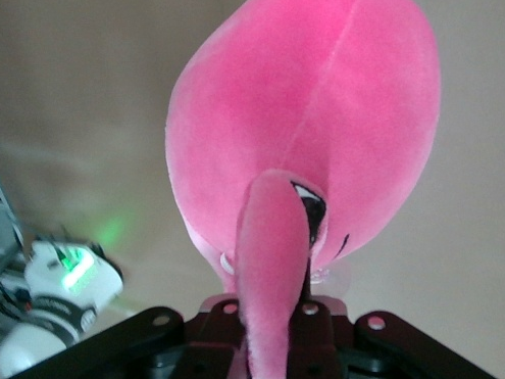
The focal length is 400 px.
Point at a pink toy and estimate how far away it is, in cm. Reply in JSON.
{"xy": [303, 112], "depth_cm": 14.1}
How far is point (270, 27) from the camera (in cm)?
15.9
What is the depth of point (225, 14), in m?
0.497
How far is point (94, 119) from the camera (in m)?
0.646
